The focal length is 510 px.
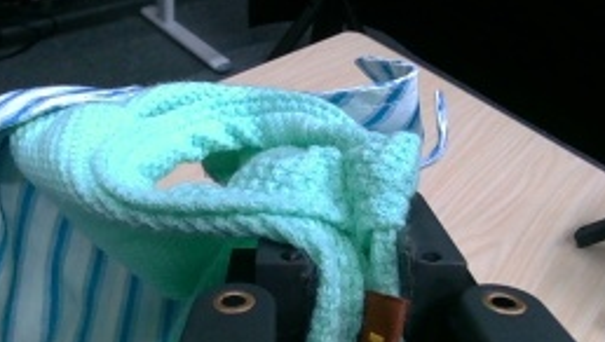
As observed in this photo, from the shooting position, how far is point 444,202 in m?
0.534

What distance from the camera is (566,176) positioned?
59.8 centimetres

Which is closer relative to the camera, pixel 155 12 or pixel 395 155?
pixel 395 155

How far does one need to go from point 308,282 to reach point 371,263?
0.038ft

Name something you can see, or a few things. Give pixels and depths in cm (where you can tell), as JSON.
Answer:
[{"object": "striped cloth", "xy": [48, 284]}, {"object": "green knit", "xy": [266, 174], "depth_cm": 9.5}]

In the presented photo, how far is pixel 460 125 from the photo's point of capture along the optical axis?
0.641 metres

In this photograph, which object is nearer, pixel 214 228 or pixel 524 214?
pixel 214 228

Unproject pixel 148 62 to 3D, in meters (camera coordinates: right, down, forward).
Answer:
(-0.536, -0.380, 1.781)

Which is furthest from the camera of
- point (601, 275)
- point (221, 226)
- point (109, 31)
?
point (109, 31)

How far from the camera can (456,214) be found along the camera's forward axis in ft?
1.717

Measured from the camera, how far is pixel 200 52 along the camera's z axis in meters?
1.813

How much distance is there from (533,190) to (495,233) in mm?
95

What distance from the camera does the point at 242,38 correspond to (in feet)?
6.562

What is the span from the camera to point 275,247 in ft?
0.274

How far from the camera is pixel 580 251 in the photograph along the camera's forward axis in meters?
0.512

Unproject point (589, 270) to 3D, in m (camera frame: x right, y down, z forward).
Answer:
(0.280, 0.097, 0.495)

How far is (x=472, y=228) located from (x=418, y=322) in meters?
0.460

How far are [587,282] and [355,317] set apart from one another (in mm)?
487
